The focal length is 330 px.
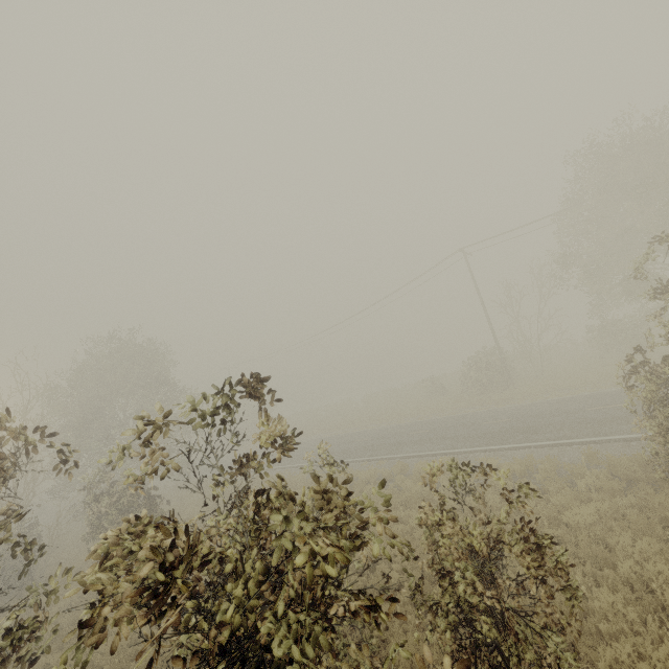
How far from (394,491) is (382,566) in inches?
205

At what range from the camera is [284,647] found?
2.16m

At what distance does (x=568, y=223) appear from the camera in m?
22.6

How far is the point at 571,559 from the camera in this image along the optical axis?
7.21 metres

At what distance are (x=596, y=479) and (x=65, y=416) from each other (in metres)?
31.2

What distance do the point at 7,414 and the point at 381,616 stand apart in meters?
5.79

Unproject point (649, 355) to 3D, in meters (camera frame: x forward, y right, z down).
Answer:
(21.92, 20.65, 1.40)

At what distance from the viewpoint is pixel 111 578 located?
3.04 metres

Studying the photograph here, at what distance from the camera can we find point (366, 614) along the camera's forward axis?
8.02 ft

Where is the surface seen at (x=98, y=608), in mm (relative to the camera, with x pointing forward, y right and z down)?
(2938, -2070, 2410)

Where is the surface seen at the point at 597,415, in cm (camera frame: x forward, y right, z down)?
(1465, 1151, 355)

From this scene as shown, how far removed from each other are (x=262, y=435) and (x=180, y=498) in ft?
90.7

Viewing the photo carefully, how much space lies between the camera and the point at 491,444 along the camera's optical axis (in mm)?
15617

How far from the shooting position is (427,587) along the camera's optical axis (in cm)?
770

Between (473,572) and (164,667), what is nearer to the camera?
(473,572)

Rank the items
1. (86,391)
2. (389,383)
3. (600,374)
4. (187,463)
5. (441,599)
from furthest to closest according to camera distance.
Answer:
(389,383) > (187,463) > (86,391) > (600,374) > (441,599)

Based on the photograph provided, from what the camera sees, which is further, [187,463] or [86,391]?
[187,463]

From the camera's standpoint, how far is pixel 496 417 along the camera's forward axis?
1941 centimetres

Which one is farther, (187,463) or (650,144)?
(187,463)

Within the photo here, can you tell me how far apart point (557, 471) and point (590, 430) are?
11.3 feet

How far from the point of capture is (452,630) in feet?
12.3

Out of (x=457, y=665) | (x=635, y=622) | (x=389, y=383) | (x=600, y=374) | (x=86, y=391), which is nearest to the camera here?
(x=457, y=665)

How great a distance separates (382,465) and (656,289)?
14038mm
